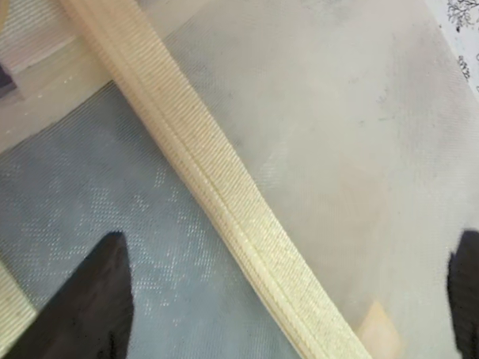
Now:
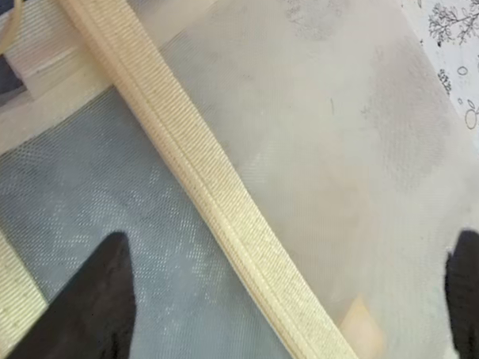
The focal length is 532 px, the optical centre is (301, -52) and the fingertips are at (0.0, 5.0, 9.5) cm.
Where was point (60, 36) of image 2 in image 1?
[53, 26]
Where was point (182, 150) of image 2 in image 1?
[190, 153]
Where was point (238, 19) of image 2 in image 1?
[249, 5]
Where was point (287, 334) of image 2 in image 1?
[303, 345]
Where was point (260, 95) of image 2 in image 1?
[273, 85]
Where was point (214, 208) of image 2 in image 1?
[226, 214]
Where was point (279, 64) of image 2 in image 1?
[293, 53]
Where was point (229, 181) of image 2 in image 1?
[241, 184]
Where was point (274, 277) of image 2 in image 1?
[289, 285]
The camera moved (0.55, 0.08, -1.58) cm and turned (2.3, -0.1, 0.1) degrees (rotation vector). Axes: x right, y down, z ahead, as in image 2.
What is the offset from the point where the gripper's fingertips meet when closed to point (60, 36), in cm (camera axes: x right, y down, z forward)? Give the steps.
Same point in image 1: (53, 26)
Lens distortion: small, but non-square pixels can throw off triangulation
Estimated depth ~ 15.3 cm
Right of the camera ~ -6.9 cm
Down from the camera ~ 2.3 cm
From the fingertips = (right, down, depth) - fingertips = (-6.9, 2.3, 15.3) - (0.0, 5.0, 9.5) = (-6.9, -2.7, 5.8) cm
Between the fingers? no
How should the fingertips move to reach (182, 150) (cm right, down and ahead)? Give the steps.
Same point in image 1: (190, 153)
Lens distortion: small
Corrected for the turn = (190, 153) rotated by (-2.3, 0.1, -0.1) degrees = (190, 178)
Shift in y = 178 - 150 = 28 px
Pixels from centre = 178 - (-52) = 230 px
Depth = (focal length * move down - pixels from centre * move ahead) / shift = (532 * 0.08 - 230 * (-1.58)) / 28 = (42.56 - (-363.4)) / 28 = 405.96 / 28 = 14.5 cm
Right of the camera ~ -3.2 cm
Down from the camera ~ 5.1 cm
From the fingertips = (right, down, depth) - fingertips = (-3.2, 5.1, 14.5) - (0.0, 5.0, 9.5) = (-3.2, 0.1, 5.0) cm
Between the fingers? no
